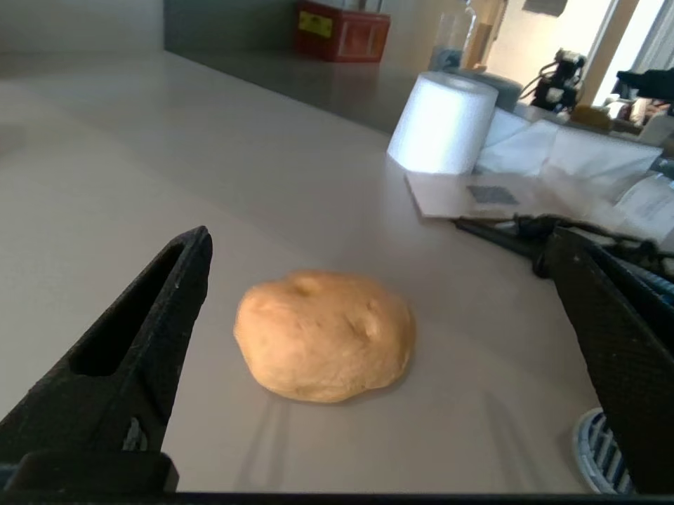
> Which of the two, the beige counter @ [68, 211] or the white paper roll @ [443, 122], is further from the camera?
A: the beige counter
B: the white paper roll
B
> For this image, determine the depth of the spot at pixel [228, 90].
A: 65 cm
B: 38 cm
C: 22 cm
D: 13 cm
A
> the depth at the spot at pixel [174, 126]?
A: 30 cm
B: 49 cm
B
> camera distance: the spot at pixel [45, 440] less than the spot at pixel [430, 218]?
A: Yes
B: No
A
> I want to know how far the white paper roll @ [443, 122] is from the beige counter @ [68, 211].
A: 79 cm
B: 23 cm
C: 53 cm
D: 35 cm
D
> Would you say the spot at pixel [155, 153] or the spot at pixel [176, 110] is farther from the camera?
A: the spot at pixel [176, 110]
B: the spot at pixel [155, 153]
A
